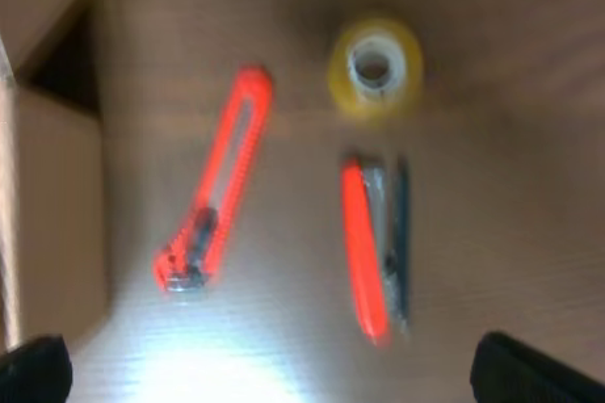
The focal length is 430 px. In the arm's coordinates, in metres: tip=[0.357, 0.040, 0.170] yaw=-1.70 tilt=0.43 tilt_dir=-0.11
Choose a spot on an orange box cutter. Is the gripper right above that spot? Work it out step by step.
Orange box cutter: at (188, 260)
Going straight down, the gripper lands at: (272, 265)
Offset right in the image: about -0.054 m
Offset up in the image: about 0.003 m
Image right, in the arm's axes = (cos(yaw), sin(yaw)) = (cos(-1.70), sin(-1.70)) = (-0.129, -0.992)
Image up, in the arm's axes = (-sin(yaw), cos(yaw)) = (0.992, -0.129)
Move = offset right * image right + offset up * image up = -0.054 * (-0.129, -0.992) + 0.003 * (0.992, -0.129) = (0.010, 0.053) m
New position = tip + move = (0.357, 0.040) + (0.010, 0.053) = (0.367, 0.093) m
Length of the move = sqrt(0.010^2 + 0.053^2) = 0.054 m
Lined up (within 0.02 m)? 0.054 >= 0.02, so no
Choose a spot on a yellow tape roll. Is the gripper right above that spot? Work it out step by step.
Yellow tape roll: at (374, 72)
Going straight down, the gripper lands at: (272, 265)
Offset right in the image: about 0.065 m
Offset up in the image: about 0.122 m
Image right, in the arm's axes = (cos(yaw), sin(yaw)) = (cos(-1.70), sin(-1.70)) = (-0.129, -0.992)
Image up, in the arm's axes = (-sin(yaw), cos(yaw)) = (0.992, -0.129)
Move = offset right * image right + offset up * image up = 0.065 * (-0.129, -0.992) + 0.122 * (0.992, -0.129) = (0.113, -0.080) m
New position = tip + move = (0.357, 0.040) + (0.113, -0.080) = (0.470, -0.040) m
Length of the move = sqrt(0.113^2 + (-0.080)^2) = 0.138 m
Lined up (within 0.02 m)? 0.138 >= 0.02, so no
